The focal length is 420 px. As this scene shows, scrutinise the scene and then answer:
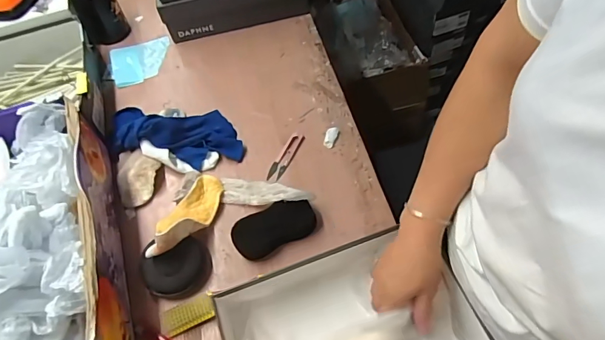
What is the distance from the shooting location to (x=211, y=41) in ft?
2.90

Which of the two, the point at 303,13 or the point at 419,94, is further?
the point at 419,94

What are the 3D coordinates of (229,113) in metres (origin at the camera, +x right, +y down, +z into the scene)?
(-0.135, -0.105, 0.777)

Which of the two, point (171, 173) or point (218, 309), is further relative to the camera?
point (171, 173)

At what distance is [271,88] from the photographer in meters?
0.80

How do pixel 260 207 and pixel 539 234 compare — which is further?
pixel 260 207

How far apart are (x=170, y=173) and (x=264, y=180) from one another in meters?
0.16

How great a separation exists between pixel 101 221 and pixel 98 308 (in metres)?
0.16

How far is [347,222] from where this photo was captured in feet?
2.15

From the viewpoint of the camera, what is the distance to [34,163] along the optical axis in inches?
22.47

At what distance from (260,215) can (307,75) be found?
0.31 meters

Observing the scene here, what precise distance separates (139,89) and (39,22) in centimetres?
21.5

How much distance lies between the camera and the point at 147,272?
1.933 feet

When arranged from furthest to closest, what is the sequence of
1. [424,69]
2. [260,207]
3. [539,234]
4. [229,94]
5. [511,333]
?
1. [424,69]
2. [229,94]
3. [260,207]
4. [511,333]
5. [539,234]

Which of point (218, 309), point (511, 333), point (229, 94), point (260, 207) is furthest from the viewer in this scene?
point (229, 94)

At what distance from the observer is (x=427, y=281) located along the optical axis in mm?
496

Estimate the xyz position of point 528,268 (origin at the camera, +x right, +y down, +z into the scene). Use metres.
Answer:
(0.178, 0.078, 0.330)

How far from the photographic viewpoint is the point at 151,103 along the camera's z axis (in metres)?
0.80

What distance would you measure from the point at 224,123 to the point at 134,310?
0.34 metres

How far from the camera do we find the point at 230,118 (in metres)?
0.77

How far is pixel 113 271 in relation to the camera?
57.8cm

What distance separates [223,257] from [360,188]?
24.0 cm

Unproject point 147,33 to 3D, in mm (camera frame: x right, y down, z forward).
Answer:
(-355, -312, 960)
